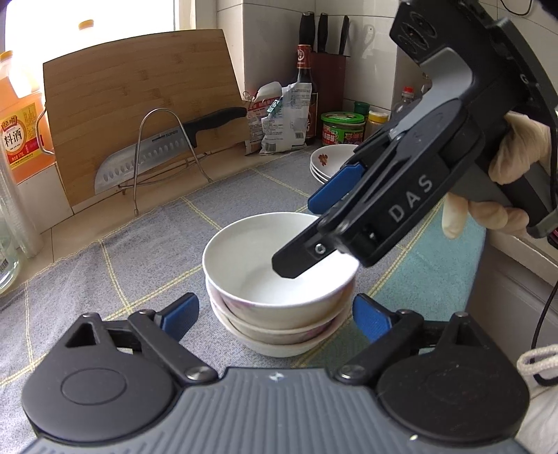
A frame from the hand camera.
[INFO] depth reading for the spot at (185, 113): 0.40 m
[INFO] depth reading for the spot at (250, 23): 0.45 m
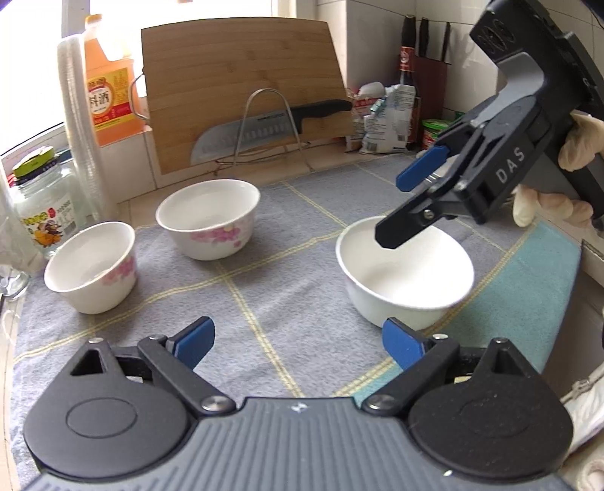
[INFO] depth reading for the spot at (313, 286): 0.26 m
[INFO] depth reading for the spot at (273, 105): 0.41 m
